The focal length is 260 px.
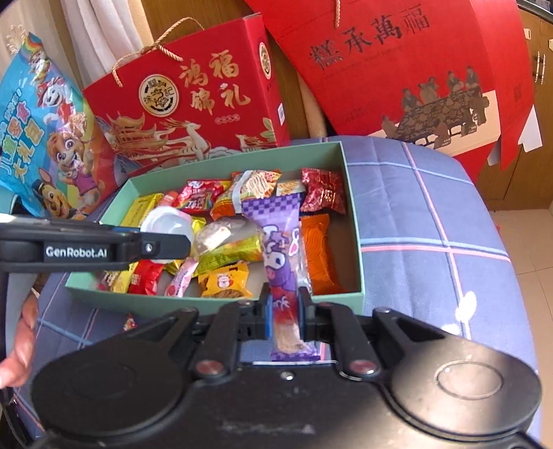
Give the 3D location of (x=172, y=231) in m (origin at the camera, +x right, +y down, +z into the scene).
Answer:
(-0.081, 0.005, 0.192)

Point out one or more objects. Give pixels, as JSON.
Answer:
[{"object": "purple snack bar", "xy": [282, 263]}]

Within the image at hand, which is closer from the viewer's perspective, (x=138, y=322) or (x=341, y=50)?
(x=138, y=322)

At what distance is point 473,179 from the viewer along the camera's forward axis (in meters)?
0.48

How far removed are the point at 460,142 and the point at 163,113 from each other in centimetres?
56.1

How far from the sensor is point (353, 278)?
0.25m

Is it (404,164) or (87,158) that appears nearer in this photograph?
(404,164)

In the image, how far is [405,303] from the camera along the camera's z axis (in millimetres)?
225

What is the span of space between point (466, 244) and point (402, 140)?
267mm

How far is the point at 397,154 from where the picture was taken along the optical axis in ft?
1.33

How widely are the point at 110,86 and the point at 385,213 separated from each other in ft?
1.51

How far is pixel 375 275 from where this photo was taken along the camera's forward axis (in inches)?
10.05

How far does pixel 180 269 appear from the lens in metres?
0.29

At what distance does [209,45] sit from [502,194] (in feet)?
3.54

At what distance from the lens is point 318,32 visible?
326 millimetres

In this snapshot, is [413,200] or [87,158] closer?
[413,200]

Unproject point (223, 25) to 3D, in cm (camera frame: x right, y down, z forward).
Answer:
(-6.8, -24.4, 24.7)

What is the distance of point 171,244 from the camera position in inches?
6.65
